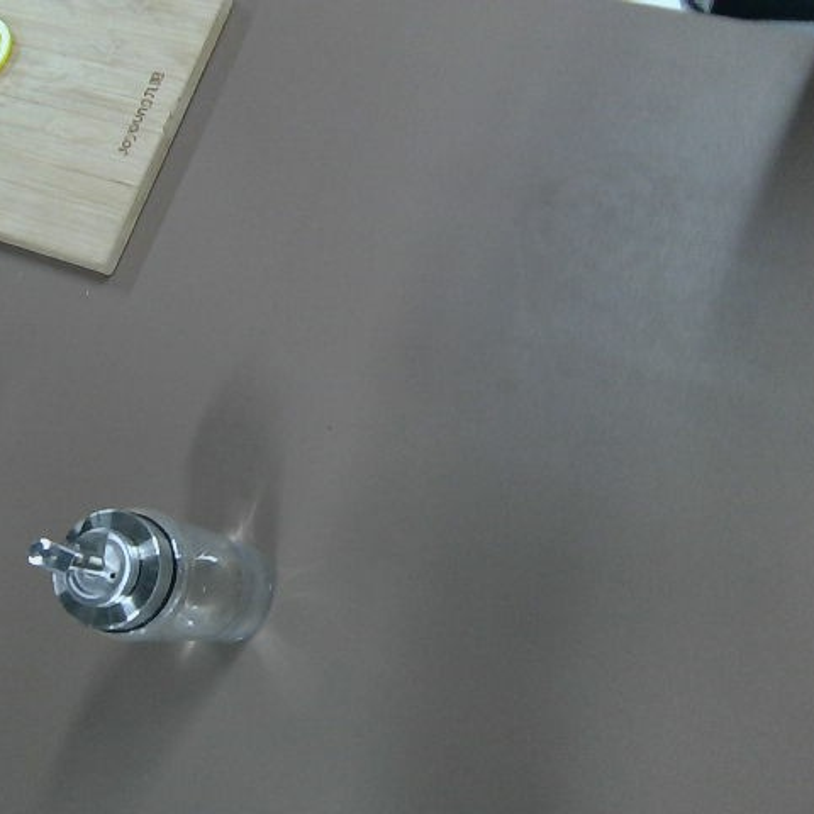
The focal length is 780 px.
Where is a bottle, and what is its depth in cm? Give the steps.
Location: (161, 585)
Edge pixels: (137, 640), (164, 515)
Apparent span = √((164 - 137)² + (640 - 515)²) = 128 px
True span ≈ 5.6 cm
Depth = focal length · true span / apparent span = 780 · 5.6 / 128 = 34.1 cm
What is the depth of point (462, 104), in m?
0.538
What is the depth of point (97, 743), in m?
0.485
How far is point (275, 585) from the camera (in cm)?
48.5
